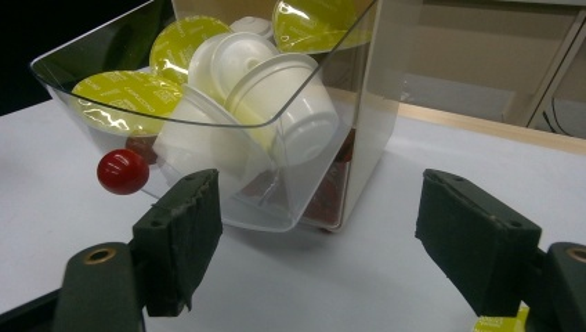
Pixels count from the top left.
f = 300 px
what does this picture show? a robot gripper with dark fingers is in front of an open clear plastic drawer full of white pods with yellow-green lids.
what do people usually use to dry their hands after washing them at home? a hand towel
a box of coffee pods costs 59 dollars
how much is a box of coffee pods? a box of coffee pods costs 59 dollars.
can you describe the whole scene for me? a clear drawer with a round red knob is pulled open and tilted down on a white table, and it's filled with white plastic pods, some showing yellow-green foil lids. two dark gripper fingers reach in from the bottom of the view, with a bit of something yellow near the right one. behind the table there's a light wood edge and some beige panels.
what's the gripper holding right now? nothing, it's empty
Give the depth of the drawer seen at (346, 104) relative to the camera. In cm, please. About 15.3 centimetres from the camera.
